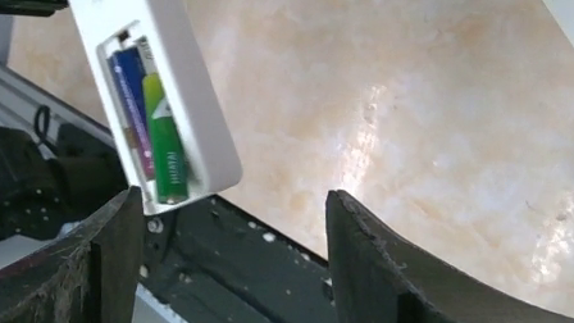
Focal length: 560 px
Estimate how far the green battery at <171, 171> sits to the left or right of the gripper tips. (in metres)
0.021 metres left.
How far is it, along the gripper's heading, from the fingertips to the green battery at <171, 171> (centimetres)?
2.2 centimetres.
